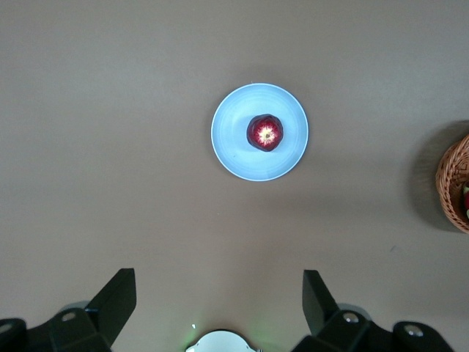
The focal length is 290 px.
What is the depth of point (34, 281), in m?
0.702
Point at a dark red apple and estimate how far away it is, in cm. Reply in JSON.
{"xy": [264, 133], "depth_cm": 52.4}
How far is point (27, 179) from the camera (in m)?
0.644
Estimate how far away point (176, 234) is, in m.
0.665
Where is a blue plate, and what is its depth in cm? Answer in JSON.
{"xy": [251, 164], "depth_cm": 61.3}
